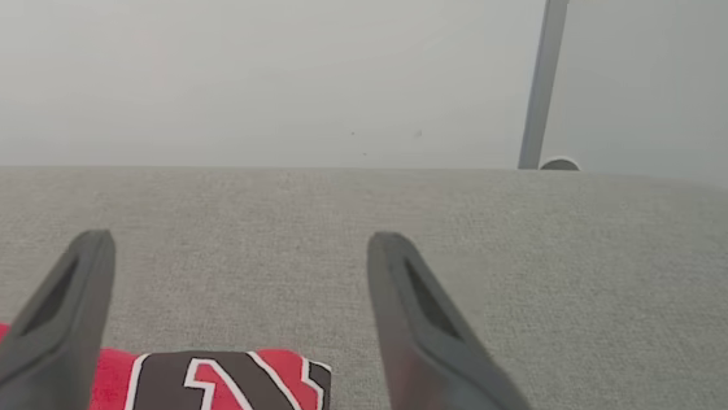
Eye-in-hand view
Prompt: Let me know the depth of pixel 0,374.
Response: 67 millimeters

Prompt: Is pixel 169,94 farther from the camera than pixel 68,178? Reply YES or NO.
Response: YES

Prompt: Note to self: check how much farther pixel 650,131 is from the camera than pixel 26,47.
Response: 104 millimeters

